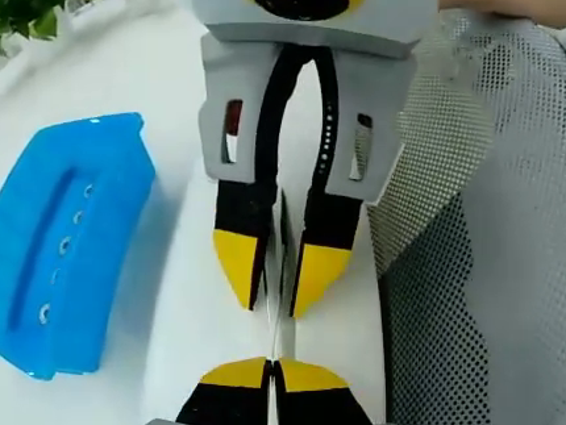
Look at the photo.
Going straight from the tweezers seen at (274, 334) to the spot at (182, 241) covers 8 centimeters.
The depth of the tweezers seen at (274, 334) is 14 centimeters.
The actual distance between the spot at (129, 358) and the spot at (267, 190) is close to 12 centimeters.
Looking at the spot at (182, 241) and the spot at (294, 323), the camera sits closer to the spot at (294, 323).
